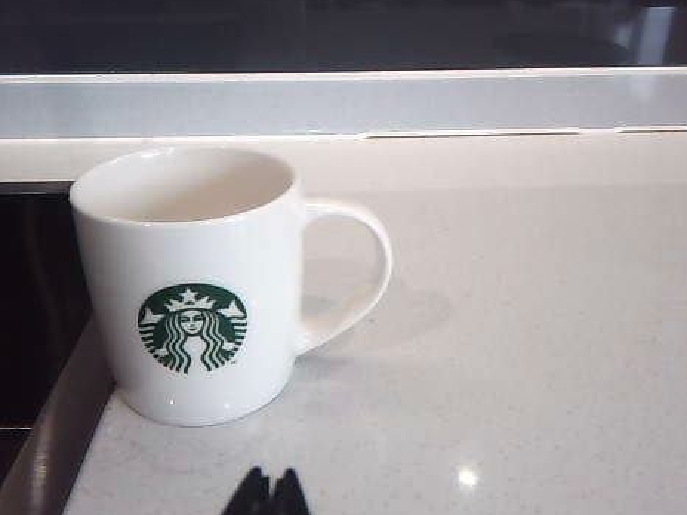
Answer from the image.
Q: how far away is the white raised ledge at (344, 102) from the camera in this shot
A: 57.7cm
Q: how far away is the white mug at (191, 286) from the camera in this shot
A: 23.8cm
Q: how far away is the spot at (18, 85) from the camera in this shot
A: 56.3cm
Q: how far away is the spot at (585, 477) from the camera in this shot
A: 24.7cm
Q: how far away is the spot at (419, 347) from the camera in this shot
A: 31.8cm
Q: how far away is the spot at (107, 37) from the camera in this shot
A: 56.5cm
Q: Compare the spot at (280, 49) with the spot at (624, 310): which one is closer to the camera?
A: the spot at (624, 310)
